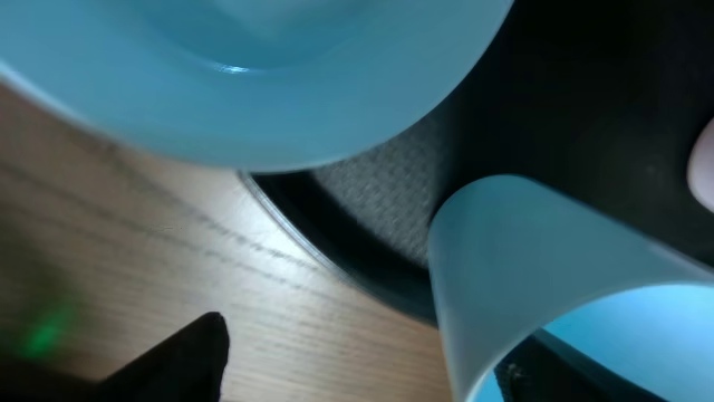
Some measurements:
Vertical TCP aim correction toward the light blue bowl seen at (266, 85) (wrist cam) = up
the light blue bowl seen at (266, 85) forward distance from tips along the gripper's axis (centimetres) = 4
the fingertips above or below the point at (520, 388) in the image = above
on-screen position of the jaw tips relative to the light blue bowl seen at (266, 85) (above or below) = below
